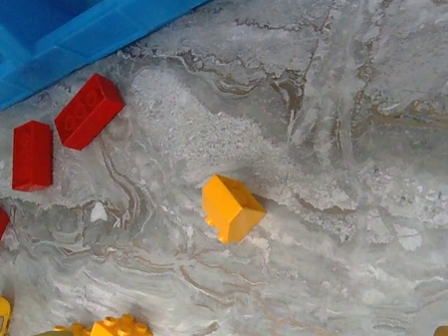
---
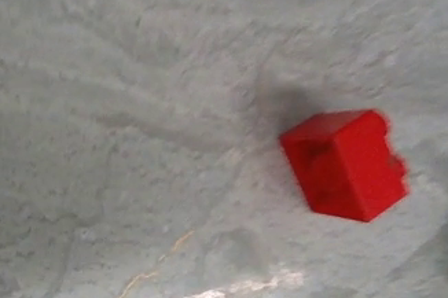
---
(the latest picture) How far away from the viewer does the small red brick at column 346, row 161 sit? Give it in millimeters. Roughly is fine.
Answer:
167 millimeters.
